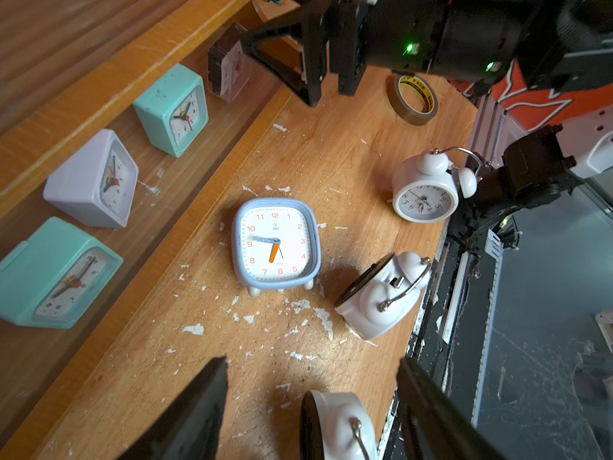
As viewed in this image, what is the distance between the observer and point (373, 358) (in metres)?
0.308

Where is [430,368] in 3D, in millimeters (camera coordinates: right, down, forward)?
(160, 167, 334)

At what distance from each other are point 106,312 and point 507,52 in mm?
354

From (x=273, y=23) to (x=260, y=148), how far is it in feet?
0.483

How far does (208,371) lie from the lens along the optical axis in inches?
3.30

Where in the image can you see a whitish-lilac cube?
(95,179)

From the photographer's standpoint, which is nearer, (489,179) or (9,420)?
(9,420)

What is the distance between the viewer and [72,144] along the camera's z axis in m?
0.118

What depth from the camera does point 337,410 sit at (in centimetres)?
19.9

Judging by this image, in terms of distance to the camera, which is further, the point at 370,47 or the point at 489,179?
the point at 489,179

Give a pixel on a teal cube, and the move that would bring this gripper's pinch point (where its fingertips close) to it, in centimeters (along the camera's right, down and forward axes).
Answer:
(53, 274), offset (-16.0, -2.2, 6.7)

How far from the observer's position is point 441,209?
350 mm

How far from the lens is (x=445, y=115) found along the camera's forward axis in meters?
0.502

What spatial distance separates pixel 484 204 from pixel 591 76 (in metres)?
0.260

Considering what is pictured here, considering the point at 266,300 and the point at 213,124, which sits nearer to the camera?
the point at 266,300

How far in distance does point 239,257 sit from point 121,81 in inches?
6.10

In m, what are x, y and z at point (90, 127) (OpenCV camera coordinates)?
(-0.102, -0.046, 0.122)

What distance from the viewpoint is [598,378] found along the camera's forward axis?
0.441 meters

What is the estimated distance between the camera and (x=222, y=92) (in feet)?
0.981

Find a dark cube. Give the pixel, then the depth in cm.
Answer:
(230, 75), 29.2 cm
